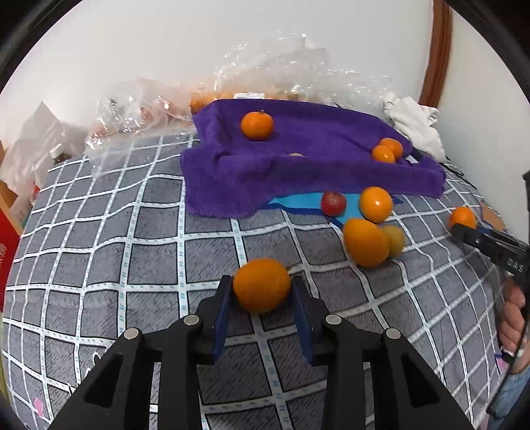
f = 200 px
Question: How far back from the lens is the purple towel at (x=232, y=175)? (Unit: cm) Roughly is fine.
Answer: 15 centimeters

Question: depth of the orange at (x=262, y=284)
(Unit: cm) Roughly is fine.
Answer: 10 centimeters

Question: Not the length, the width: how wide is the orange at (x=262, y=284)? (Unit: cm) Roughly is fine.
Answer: 3 centimeters

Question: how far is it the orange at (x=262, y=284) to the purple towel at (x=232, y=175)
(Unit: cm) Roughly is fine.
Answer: 9 centimeters

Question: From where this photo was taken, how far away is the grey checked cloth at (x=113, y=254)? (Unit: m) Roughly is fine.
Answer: 0.13 meters

